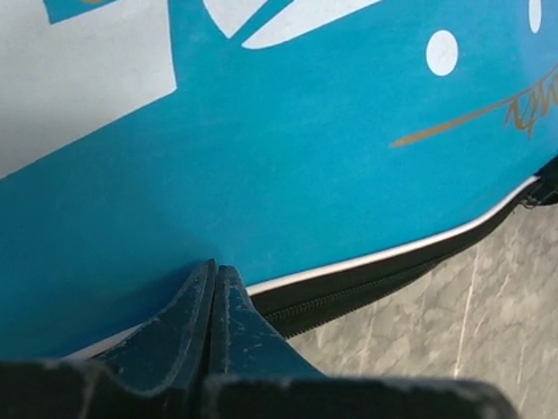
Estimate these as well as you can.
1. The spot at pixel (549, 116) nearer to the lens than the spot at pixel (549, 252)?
Yes
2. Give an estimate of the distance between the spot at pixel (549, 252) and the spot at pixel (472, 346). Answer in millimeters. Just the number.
103
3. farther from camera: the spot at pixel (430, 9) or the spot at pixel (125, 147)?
spot at pixel (430, 9)
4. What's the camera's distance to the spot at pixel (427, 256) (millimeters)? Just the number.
213
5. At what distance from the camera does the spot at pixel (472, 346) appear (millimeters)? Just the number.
280
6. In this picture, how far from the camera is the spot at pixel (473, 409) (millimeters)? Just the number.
34
